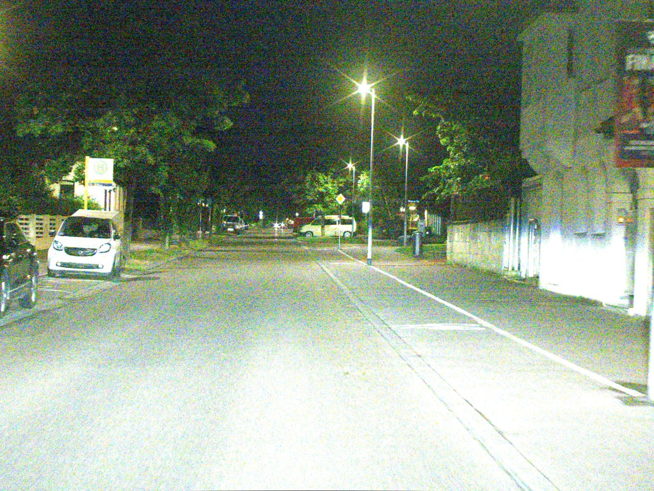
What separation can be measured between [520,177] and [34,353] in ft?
76.7

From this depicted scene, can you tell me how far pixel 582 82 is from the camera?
27.9 metres

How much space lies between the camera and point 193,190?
2809 inches

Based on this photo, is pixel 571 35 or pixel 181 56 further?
pixel 181 56

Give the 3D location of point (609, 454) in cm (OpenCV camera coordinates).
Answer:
(181, 132, 899)

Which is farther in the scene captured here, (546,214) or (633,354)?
(546,214)

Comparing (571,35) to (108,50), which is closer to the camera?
(571,35)

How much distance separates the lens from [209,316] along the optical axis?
21.6 metres

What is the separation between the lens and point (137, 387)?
40.9 ft

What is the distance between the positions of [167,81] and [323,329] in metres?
28.0

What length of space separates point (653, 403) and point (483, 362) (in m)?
3.62

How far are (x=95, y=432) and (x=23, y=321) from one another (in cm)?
1057

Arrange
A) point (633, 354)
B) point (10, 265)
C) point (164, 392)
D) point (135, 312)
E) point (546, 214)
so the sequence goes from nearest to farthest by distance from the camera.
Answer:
point (164, 392) → point (633, 354) → point (10, 265) → point (135, 312) → point (546, 214)

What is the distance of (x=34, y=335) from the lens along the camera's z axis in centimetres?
1767

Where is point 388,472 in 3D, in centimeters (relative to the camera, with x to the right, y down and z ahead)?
(37, 136, 846)

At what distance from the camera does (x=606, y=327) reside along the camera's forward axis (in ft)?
65.1

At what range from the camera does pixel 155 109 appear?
46.0 m

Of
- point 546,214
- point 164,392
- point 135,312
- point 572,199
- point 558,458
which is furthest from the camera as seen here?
point 546,214

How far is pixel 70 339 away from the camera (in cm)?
1702

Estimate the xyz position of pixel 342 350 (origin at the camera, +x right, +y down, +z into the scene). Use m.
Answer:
(0.18, 1.23, 16.53)

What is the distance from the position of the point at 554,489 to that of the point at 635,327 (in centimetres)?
1230

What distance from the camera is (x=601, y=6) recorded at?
2683cm

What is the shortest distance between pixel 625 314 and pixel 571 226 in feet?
25.1
